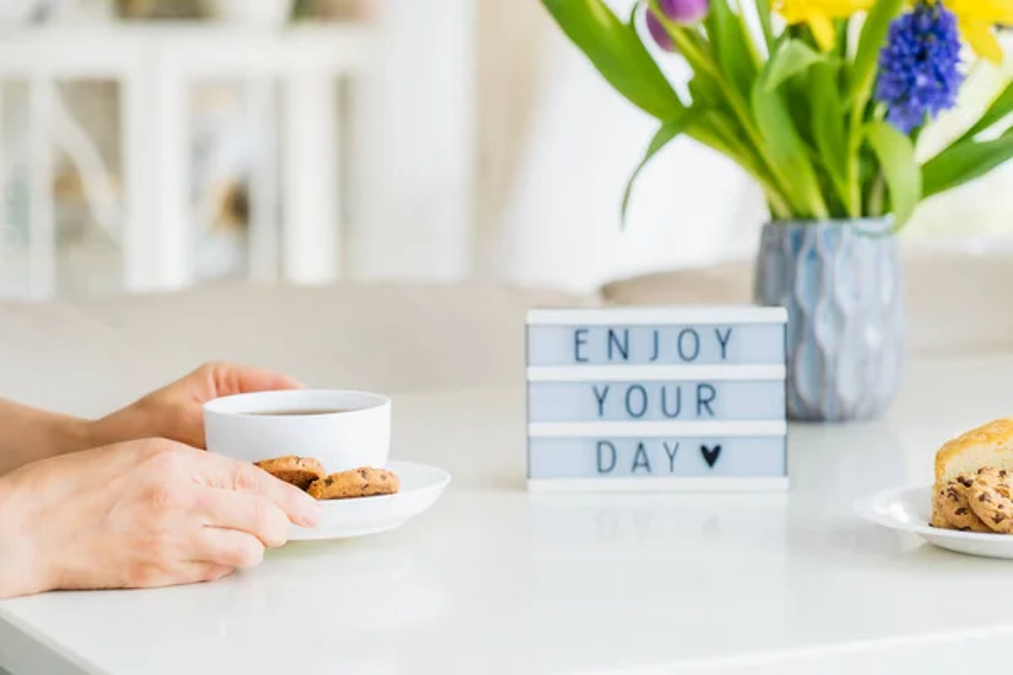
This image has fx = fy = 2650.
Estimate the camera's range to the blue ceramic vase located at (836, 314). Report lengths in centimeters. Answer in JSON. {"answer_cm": 189.6}
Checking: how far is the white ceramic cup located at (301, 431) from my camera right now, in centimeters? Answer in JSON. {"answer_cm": 149.7}
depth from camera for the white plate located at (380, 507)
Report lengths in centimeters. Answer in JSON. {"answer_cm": 146.6}
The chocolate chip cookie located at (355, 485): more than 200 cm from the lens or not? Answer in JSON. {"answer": false}
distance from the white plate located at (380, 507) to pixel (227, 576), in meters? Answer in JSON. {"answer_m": 0.097}
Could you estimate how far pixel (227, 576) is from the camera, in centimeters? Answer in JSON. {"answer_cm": 142.4}
